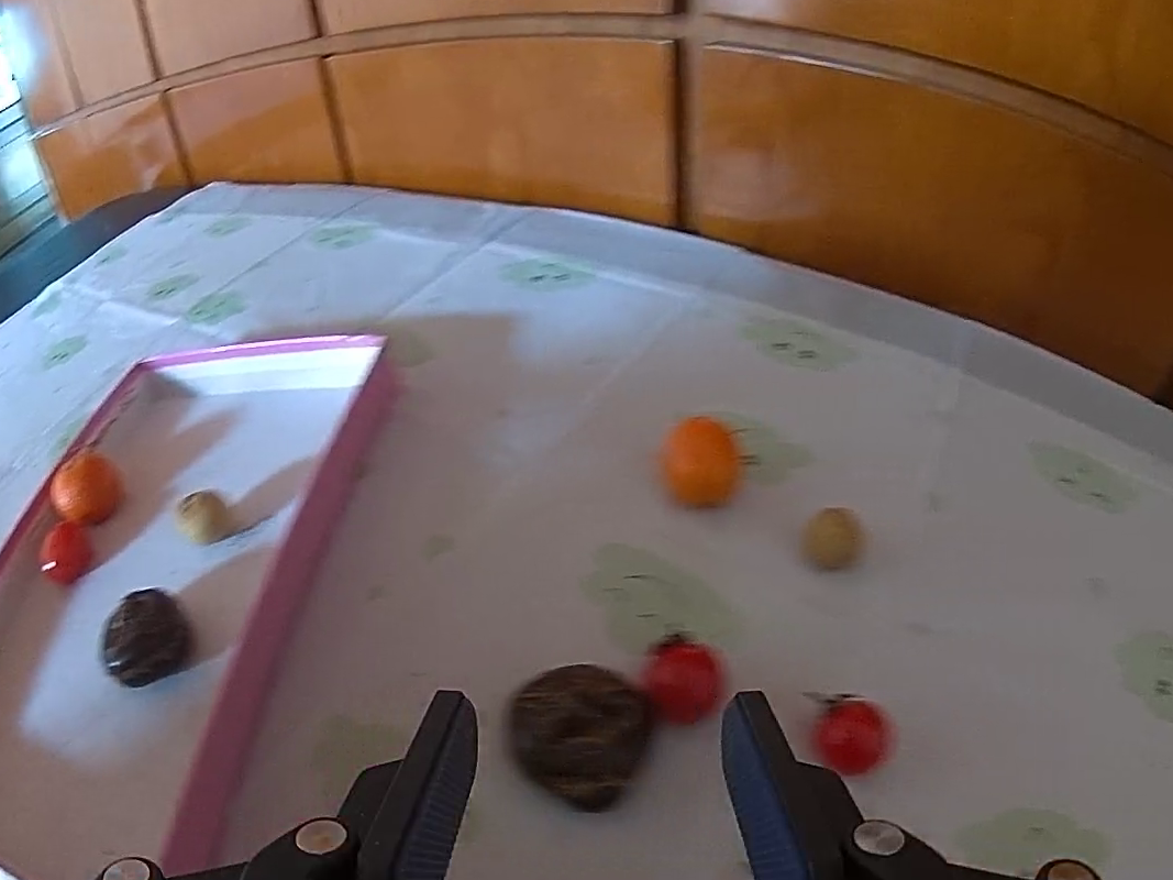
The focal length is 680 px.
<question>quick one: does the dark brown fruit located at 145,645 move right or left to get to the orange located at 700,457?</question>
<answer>right</answer>
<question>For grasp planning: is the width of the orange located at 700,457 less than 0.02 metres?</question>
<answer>no</answer>
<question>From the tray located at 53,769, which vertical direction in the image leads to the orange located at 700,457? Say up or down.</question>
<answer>up</answer>
